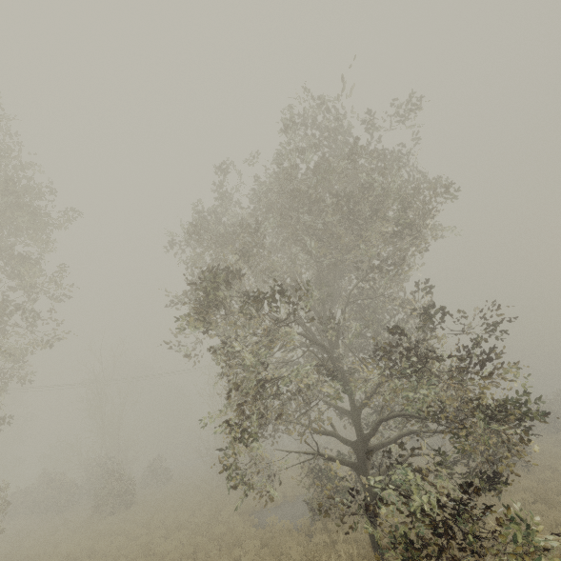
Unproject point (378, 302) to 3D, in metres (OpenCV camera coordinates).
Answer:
(4.05, 0.93, 12.72)

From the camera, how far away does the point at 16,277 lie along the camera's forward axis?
1272cm

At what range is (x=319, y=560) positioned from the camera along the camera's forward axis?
9.88m

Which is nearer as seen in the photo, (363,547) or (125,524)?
(363,547)

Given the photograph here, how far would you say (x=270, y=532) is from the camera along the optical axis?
45.3 feet

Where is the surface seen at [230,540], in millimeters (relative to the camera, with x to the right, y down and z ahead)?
(-2114, 11120, 12650)

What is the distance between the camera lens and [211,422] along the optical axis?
7.45m

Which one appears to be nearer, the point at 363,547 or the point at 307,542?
the point at 363,547

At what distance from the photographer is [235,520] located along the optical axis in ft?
51.3

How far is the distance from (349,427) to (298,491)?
749 cm

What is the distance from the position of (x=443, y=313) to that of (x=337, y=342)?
14.3 feet

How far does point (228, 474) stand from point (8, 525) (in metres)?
25.9

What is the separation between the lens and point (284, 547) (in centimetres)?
1143

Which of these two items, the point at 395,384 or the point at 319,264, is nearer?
the point at 395,384

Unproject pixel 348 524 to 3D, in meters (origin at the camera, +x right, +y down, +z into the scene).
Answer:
(2.84, 10.27, 12.63)

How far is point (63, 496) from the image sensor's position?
2301cm

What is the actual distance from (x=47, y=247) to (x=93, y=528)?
55.3 feet

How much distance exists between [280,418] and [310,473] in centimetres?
737

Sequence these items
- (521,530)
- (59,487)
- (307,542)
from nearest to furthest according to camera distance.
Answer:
(521,530) < (307,542) < (59,487)

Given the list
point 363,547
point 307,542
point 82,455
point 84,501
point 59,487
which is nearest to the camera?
point 363,547

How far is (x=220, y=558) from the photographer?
11297 mm
